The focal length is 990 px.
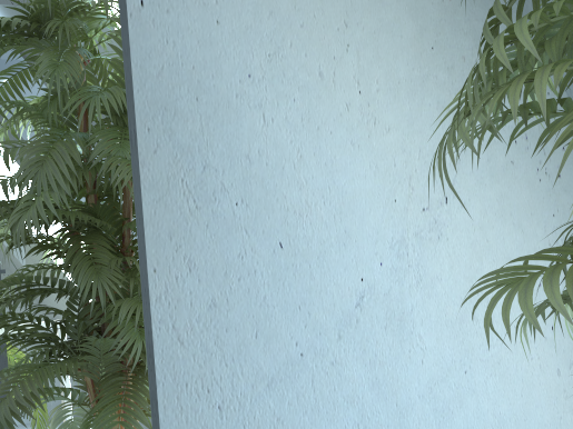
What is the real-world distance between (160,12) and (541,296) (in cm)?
115

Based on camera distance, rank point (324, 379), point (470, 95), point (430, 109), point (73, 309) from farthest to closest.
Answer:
point (430, 109), point (324, 379), point (73, 309), point (470, 95)

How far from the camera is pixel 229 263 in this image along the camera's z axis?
6.29ft

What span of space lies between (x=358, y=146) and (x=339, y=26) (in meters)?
0.26

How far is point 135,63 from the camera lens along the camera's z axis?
6.04ft

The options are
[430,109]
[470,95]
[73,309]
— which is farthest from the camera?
[430,109]

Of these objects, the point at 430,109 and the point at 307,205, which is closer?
the point at 307,205

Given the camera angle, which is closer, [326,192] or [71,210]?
[71,210]

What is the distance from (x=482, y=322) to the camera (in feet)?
7.44

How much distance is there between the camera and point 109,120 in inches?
71.8

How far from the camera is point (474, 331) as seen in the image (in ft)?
7.39

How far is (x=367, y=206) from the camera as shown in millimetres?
2108

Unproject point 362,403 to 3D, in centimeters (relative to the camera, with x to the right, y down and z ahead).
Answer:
(16, 40, 206)

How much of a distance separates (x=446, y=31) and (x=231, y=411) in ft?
3.29

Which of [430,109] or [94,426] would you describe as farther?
[430,109]

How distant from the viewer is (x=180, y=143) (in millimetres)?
1879

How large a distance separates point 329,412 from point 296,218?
41cm

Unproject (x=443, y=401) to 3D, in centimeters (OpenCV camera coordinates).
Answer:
(35, 42, 219)

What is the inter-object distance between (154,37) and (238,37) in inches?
7.1

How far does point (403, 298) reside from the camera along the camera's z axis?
214 centimetres

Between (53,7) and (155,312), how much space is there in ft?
1.86

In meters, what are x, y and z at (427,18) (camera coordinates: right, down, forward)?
(0.32, -0.45, 2.24)

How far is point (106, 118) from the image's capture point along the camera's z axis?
182 centimetres
